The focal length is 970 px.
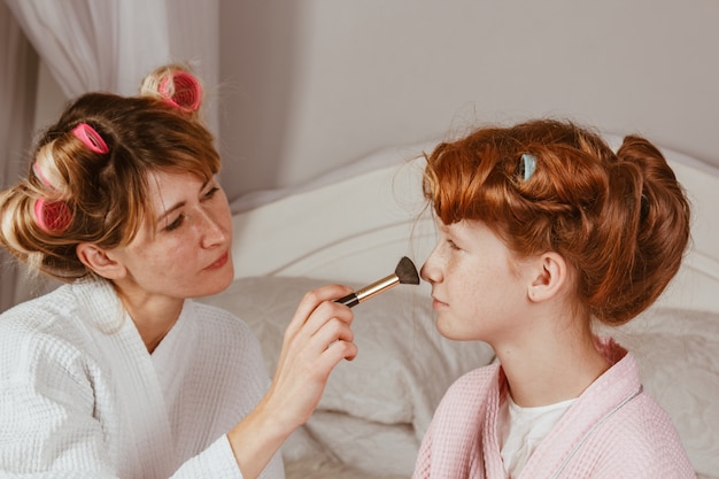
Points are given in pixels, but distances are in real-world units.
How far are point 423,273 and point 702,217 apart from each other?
1.15 m

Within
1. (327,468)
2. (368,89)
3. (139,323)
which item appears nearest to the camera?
(139,323)

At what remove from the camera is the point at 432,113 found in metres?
2.34

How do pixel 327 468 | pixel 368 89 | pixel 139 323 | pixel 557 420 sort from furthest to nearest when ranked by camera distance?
1. pixel 368 89
2. pixel 327 468
3. pixel 139 323
4. pixel 557 420

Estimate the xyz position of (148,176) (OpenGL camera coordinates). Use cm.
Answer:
(-29, 9, -135)

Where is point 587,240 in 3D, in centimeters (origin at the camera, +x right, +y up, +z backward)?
(26, 0, -109)

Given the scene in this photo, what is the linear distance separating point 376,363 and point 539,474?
899 mm

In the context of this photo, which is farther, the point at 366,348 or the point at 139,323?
the point at 366,348

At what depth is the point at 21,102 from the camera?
7.22 feet

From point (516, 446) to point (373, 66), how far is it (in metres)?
1.33

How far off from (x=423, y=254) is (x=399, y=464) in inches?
20.6

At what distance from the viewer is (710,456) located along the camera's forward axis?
1763 mm

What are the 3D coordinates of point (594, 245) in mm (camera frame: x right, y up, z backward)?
(265, -6, -1097)

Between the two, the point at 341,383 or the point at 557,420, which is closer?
the point at 557,420

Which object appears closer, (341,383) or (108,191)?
(108,191)

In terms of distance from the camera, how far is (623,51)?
7.14 ft

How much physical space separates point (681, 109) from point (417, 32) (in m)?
0.63

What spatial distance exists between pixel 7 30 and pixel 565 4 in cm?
122

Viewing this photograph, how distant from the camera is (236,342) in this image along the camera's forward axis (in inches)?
64.7

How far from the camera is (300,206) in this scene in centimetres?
240

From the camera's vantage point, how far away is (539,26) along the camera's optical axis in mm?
2217

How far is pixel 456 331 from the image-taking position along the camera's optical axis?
3.83ft

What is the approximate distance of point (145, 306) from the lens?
1.49 metres
